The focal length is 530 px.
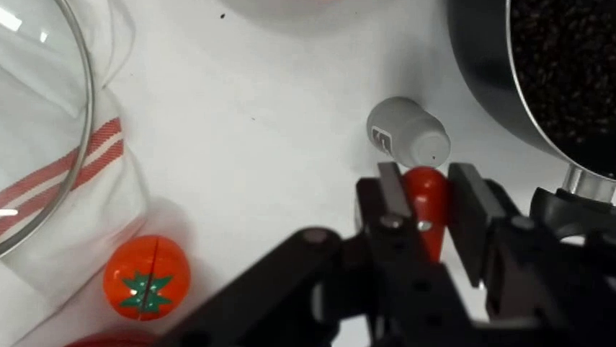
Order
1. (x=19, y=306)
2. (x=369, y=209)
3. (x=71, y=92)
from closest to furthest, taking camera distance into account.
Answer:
1. (x=369, y=209)
2. (x=71, y=92)
3. (x=19, y=306)

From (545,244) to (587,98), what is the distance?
34.8 centimetres

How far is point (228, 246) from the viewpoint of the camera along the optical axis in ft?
1.373

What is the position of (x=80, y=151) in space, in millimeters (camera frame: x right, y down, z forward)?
(-156, -16, 368)

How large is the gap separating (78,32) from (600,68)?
1.274 feet

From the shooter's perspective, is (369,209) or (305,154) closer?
(369,209)

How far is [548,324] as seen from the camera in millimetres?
99

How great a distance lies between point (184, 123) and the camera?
38.3 cm

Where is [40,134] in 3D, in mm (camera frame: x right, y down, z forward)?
(-181, -27, 363)

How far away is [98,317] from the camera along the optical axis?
418mm

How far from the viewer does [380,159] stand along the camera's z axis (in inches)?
16.38

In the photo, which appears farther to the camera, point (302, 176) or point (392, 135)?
point (302, 176)

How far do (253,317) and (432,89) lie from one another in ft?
1.117

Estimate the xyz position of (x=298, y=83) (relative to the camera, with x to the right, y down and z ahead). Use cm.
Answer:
(-0.7, -6.7, 38.7)

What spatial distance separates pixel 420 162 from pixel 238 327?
0.267 metres

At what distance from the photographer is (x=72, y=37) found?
0.347 meters

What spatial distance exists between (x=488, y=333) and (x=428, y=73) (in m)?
0.331

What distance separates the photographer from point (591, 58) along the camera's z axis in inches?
16.06

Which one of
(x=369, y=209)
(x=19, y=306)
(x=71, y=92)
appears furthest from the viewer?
(x=19, y=306)

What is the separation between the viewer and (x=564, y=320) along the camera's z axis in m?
0.092

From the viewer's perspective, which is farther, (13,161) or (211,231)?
(211,231)

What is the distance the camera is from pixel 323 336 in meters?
0.123

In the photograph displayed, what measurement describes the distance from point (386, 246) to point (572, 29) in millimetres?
362
